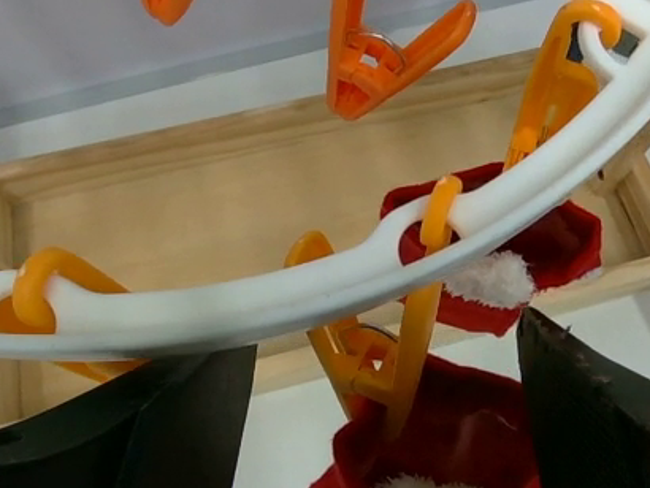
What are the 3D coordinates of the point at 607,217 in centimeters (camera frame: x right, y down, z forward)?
(25.6, -2.4, 54.1)

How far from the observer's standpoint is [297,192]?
571mm

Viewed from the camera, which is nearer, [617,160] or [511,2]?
[617,160]

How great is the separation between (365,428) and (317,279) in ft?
0.21

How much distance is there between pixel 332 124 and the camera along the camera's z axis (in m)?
0.58

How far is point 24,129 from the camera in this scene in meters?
0.62

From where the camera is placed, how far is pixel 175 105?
62.6 cm

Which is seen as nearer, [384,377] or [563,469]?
[563,469]

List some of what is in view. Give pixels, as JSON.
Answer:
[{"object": "orange clip", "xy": [400, 347]}]

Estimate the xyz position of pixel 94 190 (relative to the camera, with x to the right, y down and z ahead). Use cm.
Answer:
(-21.0, -4.9, 58.3)

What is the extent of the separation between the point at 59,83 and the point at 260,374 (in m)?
0.38

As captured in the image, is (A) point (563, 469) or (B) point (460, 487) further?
(B) point (460, 487)

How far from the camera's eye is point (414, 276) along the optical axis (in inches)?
3.71

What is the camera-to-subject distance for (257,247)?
55.3 cm

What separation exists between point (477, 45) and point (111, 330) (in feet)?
2.00

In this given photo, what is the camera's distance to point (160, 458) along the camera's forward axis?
0.09 metres

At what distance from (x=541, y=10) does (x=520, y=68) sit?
0.422 ft

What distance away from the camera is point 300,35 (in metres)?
0.66
